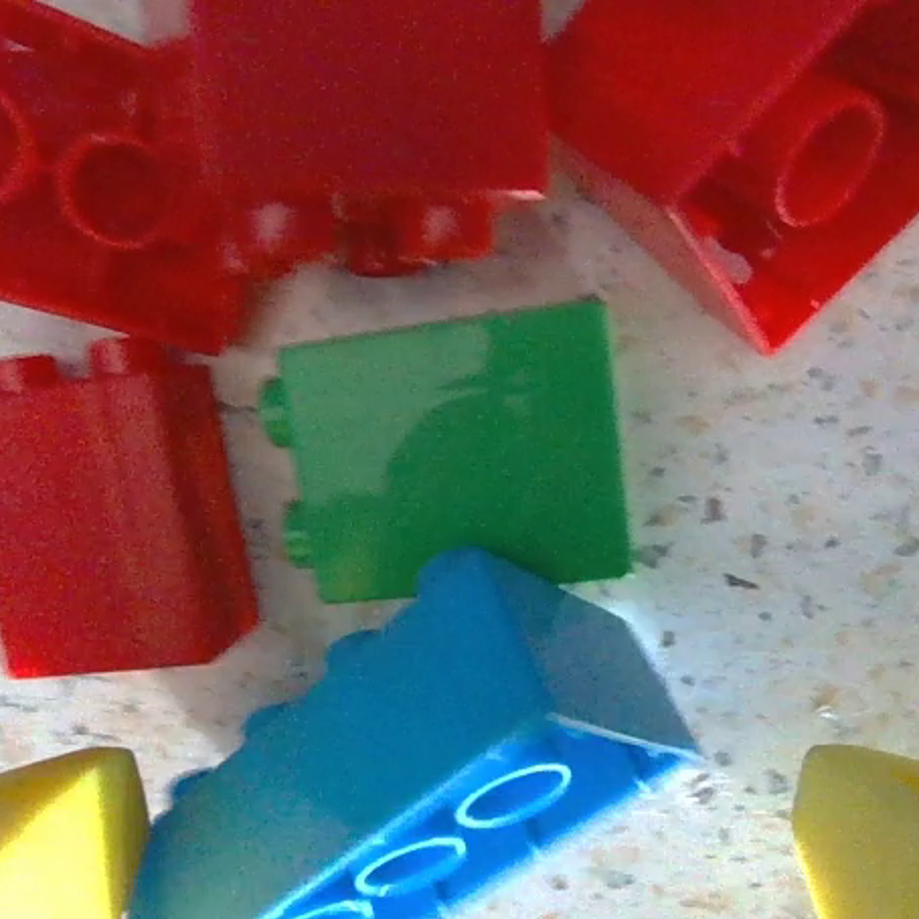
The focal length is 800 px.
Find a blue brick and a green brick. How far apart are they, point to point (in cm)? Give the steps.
Blue brick: pixel (415, 812), depth ≈ 7.1 cm
Green brick: pixel (454, 448), depth ≈ 9.0 cm
Offset across the image ≈ 3.4 cm
Depth offset = 9.0 − 7.1 = 1.9 cm
Total distance = √(offset across the image² + depth offset²) = √(3.4² + 1.9²) = 3.9 cm
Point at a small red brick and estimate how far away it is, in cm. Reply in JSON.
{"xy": [100, 509], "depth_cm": 9.9}
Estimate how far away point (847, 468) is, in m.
0.098
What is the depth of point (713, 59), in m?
0.069
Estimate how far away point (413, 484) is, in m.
0.092
